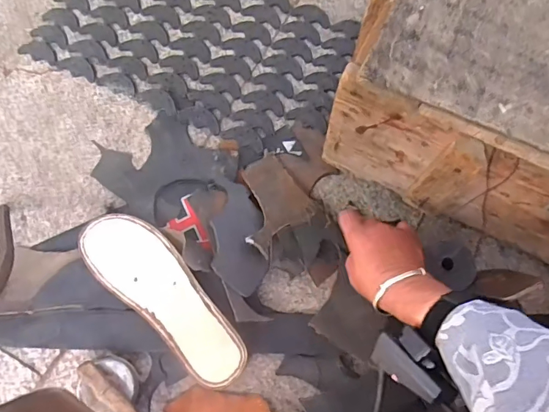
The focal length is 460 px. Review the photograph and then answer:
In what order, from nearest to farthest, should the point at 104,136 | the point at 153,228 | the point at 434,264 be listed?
the point at 434,264 < the point at 153,228 < the point at 104,136

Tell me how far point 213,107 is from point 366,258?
0.978 ft

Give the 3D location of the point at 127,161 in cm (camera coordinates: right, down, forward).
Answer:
(-18.9, -5.8, 58.7)

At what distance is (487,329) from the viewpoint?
0.32m

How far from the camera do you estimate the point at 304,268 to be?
1.761ft

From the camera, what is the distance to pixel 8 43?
2.140 feet

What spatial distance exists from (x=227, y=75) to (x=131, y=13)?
17.1cm

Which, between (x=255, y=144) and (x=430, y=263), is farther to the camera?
(x=255, y=144)

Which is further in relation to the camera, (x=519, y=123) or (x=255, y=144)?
(x=255, y=144)

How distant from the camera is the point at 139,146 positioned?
595mm

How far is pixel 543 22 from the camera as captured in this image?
0.39 m

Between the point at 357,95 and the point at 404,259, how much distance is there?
0.539ft

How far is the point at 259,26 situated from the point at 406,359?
487 mm

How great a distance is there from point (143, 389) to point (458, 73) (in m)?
0.45

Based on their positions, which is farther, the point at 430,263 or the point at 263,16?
the point at 263,16

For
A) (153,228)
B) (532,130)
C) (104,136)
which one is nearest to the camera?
(532,130)

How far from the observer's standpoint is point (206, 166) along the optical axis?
1.906 ft

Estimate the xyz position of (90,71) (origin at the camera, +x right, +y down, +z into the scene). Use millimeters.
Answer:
(-252, -184, 624)

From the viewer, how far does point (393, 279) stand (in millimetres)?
427

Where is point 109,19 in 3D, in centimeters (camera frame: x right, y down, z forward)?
(-23.3, -26.3, 64.5)

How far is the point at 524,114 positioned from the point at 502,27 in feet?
0.27

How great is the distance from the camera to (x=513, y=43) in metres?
0.39

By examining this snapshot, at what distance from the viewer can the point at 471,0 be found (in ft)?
1.29
